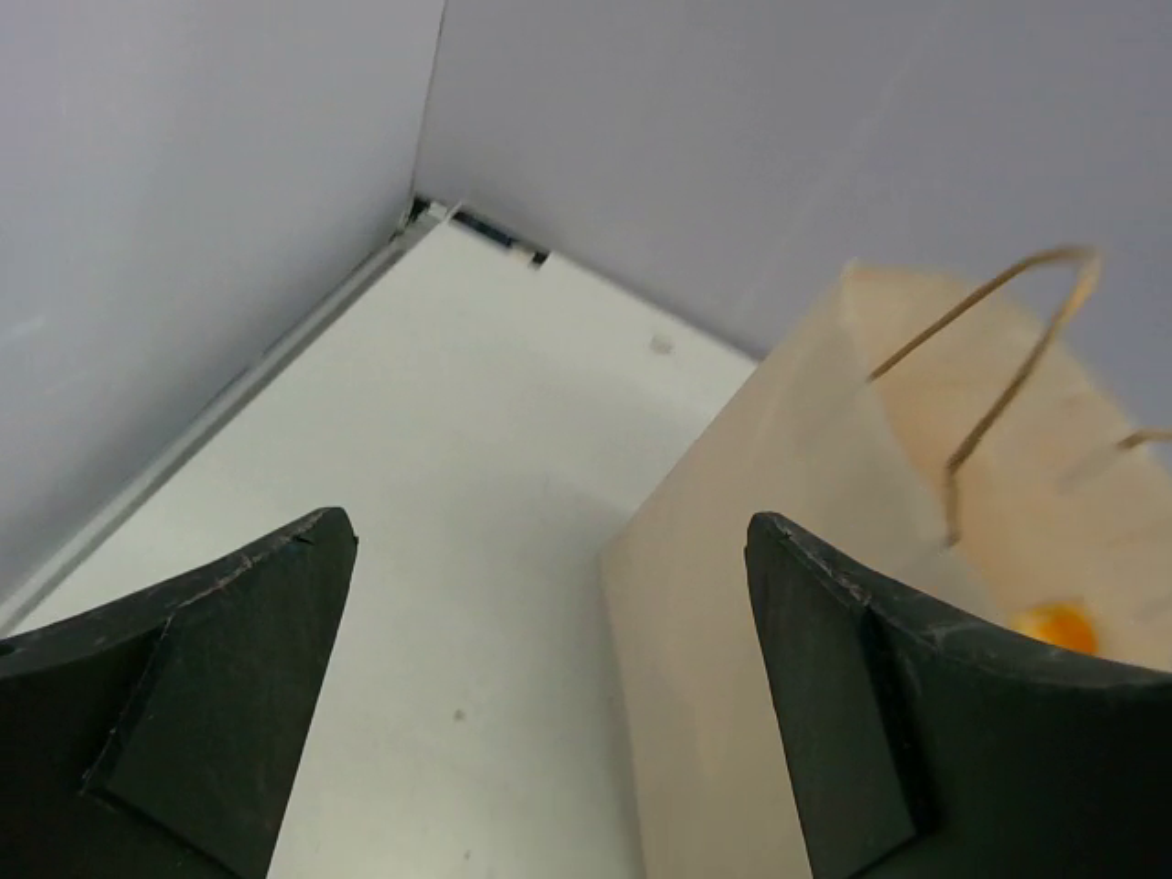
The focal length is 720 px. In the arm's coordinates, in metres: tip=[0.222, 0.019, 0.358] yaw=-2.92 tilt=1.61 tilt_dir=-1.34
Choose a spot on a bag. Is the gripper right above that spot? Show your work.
Bag: pixel (876, 431)
Going straight down, the gripper lands at: (339, 867)
Offset right in the image ≈ 0.149 m
Offset up in the image ≈ 0.108 m
Image right, in the arm's axes = (cos(yaw), sin(yaw)) = (cos(-2.92), sin(-2.92)) = (-0.976, -0.220)
Image up, in the arm's axes = (-sin(yaw), cos(yaw)) = (0.220, -0.976)
Move = offset right * image right + offset up * image up = 0.149 * (-0.976, -0.220) + 0.108 * (0.220, -0.976) = (-0.122, -0.138) m
Goal = tip + move = (0.222, 0.019) + (-0.122, -0.138) = (0.100, -0.119) m
Distance to move = sqrt((-0.122)^2 + (-0.138)^2) = 0.184 m
Lined up (within 0.02 m)? 0.184 >= 0.02, so no
